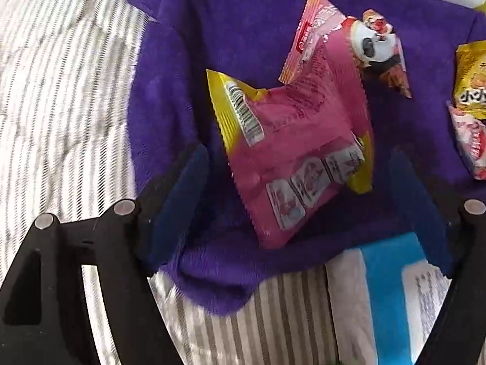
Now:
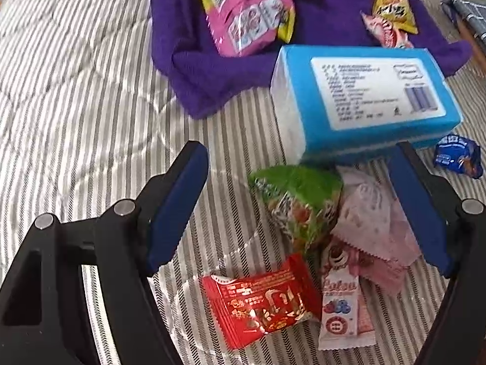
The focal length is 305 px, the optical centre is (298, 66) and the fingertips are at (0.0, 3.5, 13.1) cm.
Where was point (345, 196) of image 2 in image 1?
out of view
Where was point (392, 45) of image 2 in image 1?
[477, 156]
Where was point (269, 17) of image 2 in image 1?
[339, 172]
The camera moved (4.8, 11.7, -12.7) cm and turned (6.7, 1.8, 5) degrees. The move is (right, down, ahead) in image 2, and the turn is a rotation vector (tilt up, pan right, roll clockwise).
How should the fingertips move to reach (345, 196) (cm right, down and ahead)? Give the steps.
In image 1: out of view, so can't triangulate
Depth by eye ≈ 19.6 cm
Right of the camera ≈ 3.3 cm
Down from the camera ≈ 9.0 cm
From the fingertips = (right, down, depth) − fingertips = (3.3, 9.0, 19.6) − (0.0, 3.5, 13.1) = (3.3, 5.5, 6.5) cm
Between the fingers? no
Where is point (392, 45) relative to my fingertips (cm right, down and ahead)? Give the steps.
In image 1: (477, 156)
Lens distortion: too large to triangulate
Depth by eye ≈ 33.9 cm
Right of the camera ≈ 10.8 cm
Down from the camera ≈ -2.4 cm
From the fingertips = (right, down, depth) − fingertips = (10.8, -2.4, 33.9) − (0.0, 3.5, 13.1) = (10.8, -5.9, 20.8) cm
Between the fingers? no
